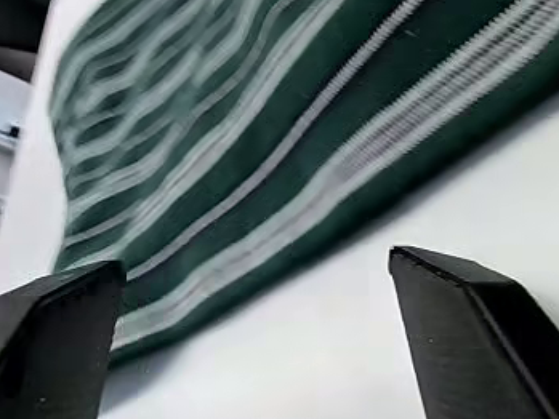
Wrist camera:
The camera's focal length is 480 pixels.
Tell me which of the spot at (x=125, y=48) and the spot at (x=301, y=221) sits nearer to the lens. spot at (x=301, y=221)
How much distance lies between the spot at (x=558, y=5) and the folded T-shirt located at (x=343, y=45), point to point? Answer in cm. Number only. 5
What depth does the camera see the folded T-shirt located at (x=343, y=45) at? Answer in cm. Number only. 14
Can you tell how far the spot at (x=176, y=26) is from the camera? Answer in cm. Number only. 29
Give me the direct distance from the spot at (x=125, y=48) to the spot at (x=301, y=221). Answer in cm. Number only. 26
